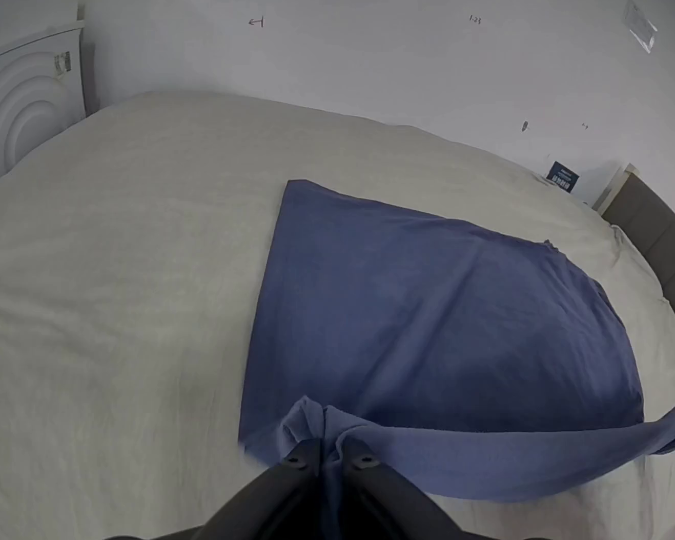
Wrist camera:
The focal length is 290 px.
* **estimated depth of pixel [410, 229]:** 38.8 cm
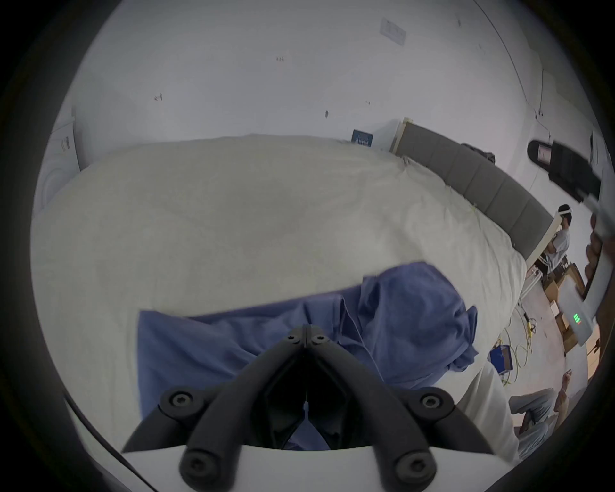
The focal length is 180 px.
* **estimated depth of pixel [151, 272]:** 18.3 cm
